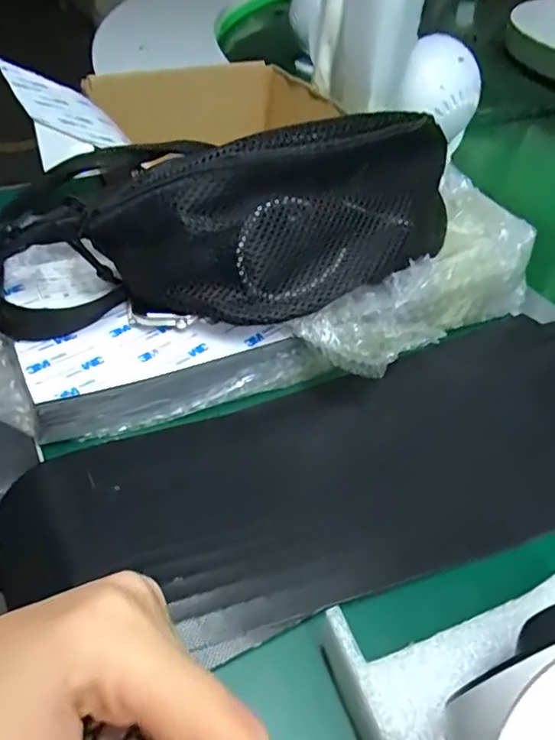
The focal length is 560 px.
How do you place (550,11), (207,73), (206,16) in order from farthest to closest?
1. (550,11)
2. (206,16)
3. (207,73)

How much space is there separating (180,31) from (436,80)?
0.541 meters

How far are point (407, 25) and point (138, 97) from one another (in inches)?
10.38

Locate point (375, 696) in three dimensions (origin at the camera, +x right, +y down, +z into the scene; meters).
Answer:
(0.035, 0.118, 0.203)

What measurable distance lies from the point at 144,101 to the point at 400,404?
16.85 inches

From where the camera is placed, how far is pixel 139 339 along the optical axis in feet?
1.089

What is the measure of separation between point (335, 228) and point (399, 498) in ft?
0.540

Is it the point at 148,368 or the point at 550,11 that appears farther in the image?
the point at 550,11

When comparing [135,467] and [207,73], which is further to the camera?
[207,73]

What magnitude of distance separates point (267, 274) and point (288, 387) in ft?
0.256

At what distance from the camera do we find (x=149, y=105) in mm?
588

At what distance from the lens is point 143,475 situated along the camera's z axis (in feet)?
1.019

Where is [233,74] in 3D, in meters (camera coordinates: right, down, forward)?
(-0.046, -0.312, 0.597)

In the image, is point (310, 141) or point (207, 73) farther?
point (207, 73)

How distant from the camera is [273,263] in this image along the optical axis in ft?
1.039

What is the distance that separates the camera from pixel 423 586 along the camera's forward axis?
27.1cm

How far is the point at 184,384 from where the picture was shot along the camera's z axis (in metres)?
0.324

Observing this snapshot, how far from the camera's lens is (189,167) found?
11.80 inches

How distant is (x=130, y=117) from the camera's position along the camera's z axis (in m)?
0.586

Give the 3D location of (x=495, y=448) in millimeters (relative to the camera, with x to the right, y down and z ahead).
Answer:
(135, 49, 350)

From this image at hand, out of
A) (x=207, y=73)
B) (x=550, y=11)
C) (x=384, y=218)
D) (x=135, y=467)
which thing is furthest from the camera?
(x=550, y=11)

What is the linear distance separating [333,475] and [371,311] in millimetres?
105

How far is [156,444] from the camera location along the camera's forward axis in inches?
12.48
